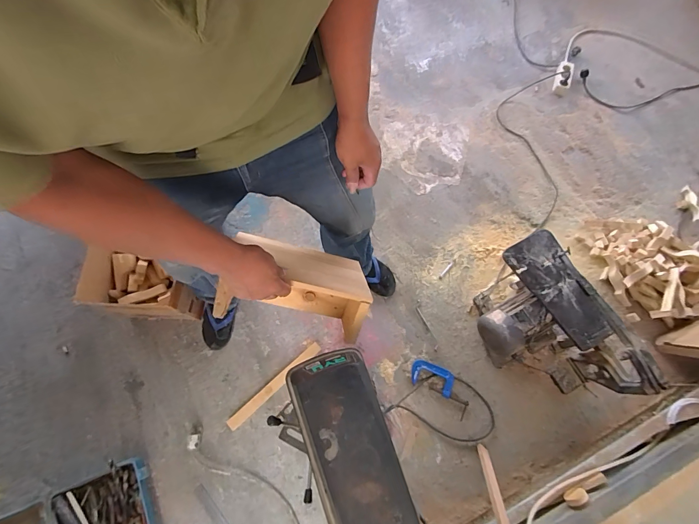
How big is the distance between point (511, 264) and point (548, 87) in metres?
0.96

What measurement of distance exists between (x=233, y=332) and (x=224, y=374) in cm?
13.7

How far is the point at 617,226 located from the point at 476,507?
1.06 m

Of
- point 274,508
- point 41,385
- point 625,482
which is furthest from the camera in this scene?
point 41,385

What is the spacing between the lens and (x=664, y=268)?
112.5cm

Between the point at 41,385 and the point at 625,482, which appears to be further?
the point at 41,385

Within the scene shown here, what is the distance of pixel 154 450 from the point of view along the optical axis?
1065 mm

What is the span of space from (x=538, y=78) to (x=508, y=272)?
97.4 centimetres

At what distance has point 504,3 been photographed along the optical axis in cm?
169.4

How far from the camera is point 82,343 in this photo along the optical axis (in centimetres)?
117.9

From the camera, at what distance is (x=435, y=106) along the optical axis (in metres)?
1.49

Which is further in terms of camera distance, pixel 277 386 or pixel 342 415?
pixel 277 386

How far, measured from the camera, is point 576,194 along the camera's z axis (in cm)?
132.6

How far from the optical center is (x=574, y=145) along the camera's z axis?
1.40m

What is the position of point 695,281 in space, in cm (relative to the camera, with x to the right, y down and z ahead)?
(113.1, 6.5, 111.9)

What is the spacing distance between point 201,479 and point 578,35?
92.97 inches

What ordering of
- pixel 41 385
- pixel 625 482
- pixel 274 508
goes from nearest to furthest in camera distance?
pixel 625 482 → pixel 274 508 → pixel 41 385

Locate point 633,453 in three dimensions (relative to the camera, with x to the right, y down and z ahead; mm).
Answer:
(779, 524, 937)

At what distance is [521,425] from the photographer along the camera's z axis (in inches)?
42.10

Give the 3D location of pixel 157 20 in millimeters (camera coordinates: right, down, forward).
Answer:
(-106, -133, 189)

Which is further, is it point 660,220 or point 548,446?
point 660,220

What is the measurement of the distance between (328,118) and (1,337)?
1398 millimetres

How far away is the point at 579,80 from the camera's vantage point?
4.922 feet
